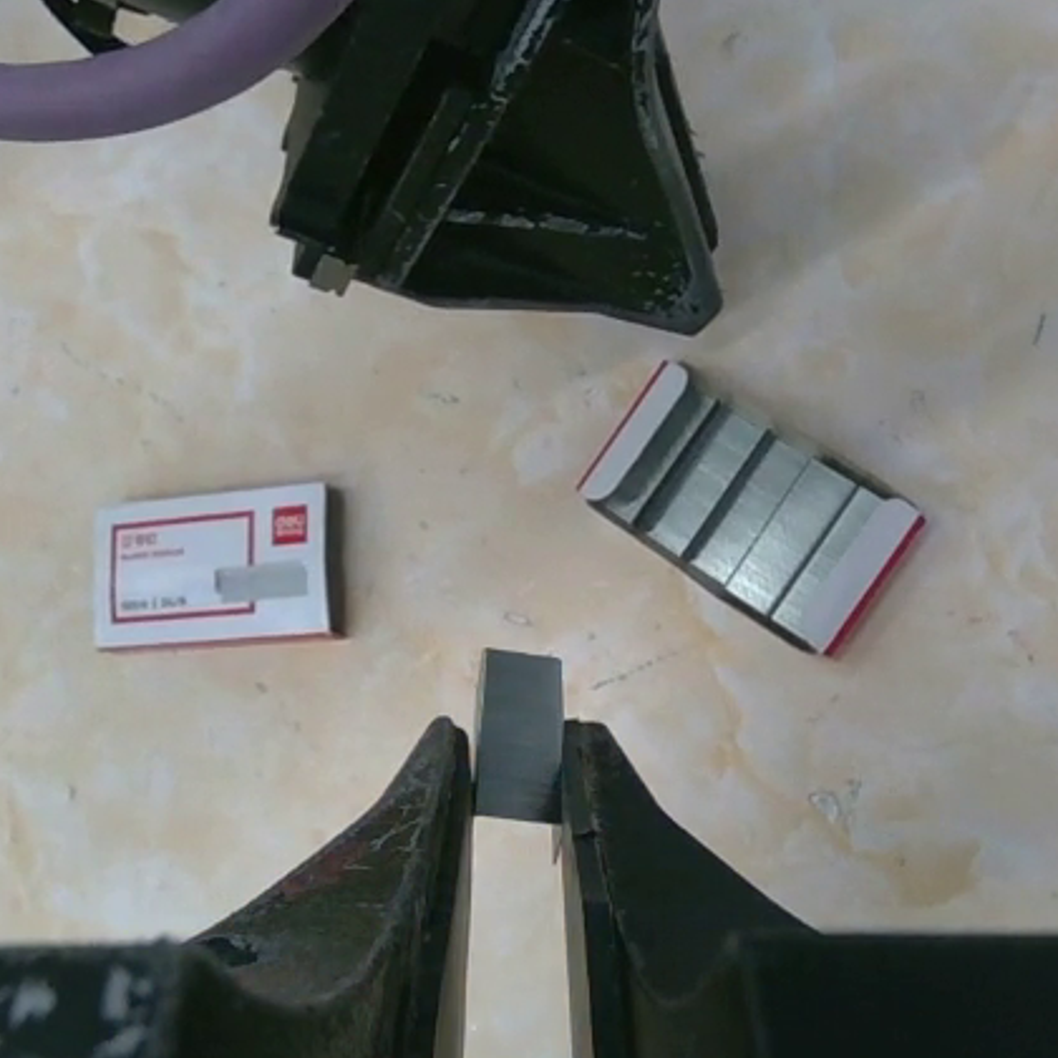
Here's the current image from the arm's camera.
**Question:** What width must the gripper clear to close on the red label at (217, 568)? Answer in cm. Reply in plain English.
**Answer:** The estimated width of the red label at (217, 568) is 4.0 cm.

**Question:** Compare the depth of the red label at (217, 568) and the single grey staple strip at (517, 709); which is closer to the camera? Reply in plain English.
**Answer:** Out of the red label at (217, 568) and the single grey staple strip at (517, 709), closest to the camera is the single grey staple strip.

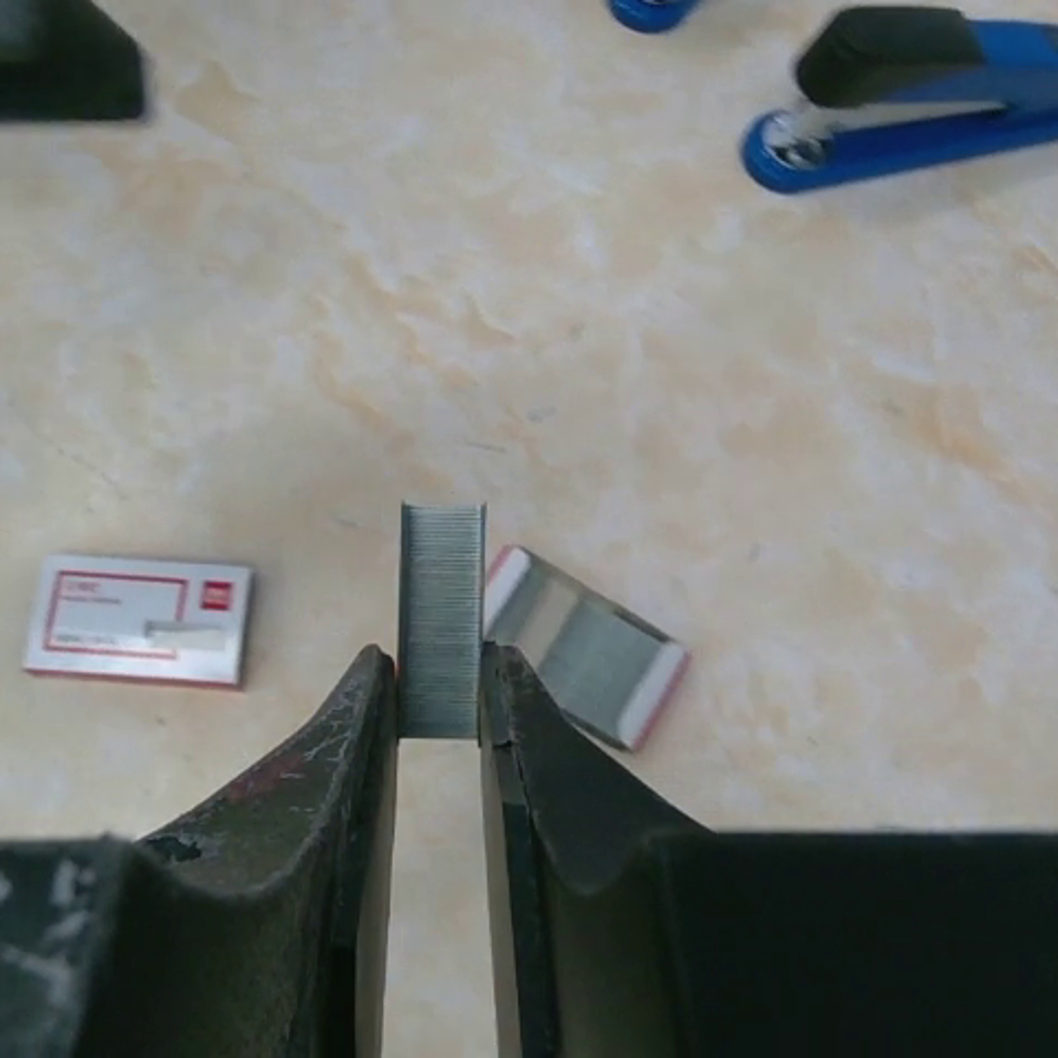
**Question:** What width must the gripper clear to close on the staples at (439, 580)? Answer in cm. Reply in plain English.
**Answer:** The estimated width of the staples at (439, 580) is 1.2 cm.

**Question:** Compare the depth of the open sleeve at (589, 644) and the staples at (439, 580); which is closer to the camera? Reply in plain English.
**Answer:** Out of the open sleeve at (589, 644) and the staples at (439, 580), closest to the camera is the staples.

